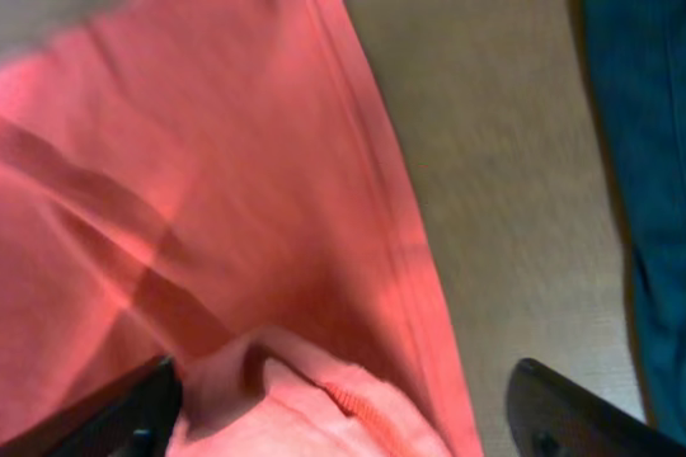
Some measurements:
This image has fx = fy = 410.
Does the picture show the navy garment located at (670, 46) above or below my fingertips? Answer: Above.
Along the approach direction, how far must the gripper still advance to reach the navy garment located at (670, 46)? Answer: 10.0cm.
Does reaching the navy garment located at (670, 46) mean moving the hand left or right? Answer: Right.
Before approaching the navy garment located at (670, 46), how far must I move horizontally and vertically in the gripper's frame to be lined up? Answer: 12.5cm to the right, 6.9cm up.
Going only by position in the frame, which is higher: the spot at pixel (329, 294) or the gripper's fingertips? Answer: The spot at pixel (329, 294).
